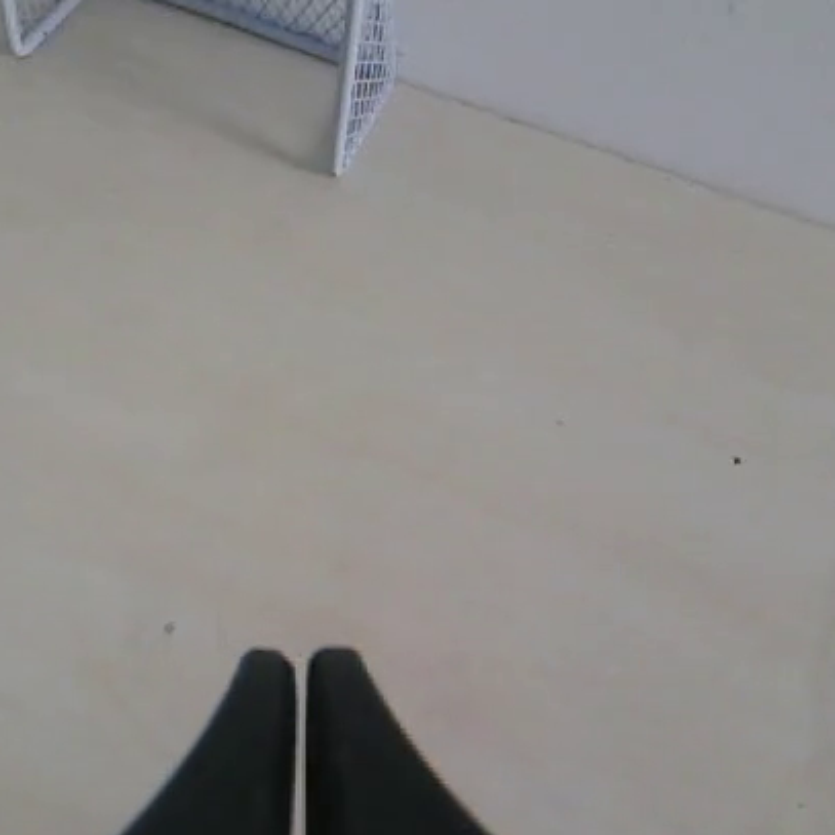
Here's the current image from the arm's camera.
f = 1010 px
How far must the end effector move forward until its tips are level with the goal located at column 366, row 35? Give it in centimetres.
43.6 cm

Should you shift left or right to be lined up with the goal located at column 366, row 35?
Right

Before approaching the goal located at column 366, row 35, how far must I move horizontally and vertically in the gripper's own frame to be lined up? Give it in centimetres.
Right by 3.1 cm; up by 8.9 cm

